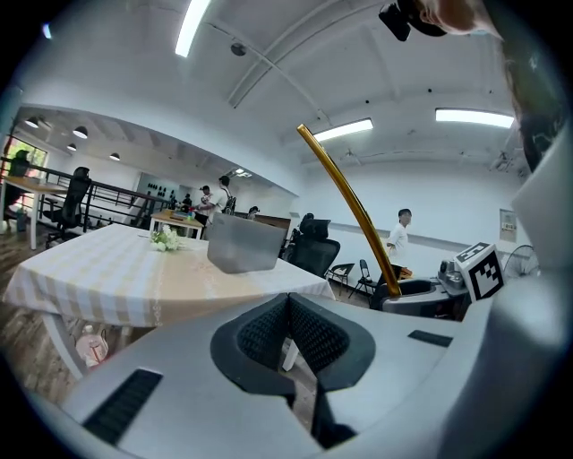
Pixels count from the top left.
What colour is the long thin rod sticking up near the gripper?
Gold
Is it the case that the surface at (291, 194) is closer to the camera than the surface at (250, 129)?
No.
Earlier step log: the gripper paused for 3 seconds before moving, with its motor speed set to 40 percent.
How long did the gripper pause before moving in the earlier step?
It paused for 3 seconds.
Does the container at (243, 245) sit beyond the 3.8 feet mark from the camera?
No.
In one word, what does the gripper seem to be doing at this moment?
Approaching
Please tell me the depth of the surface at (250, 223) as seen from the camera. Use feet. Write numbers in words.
Two feet.
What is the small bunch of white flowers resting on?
The table with the checked cloth
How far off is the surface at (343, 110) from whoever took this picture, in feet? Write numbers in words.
Seven feet.
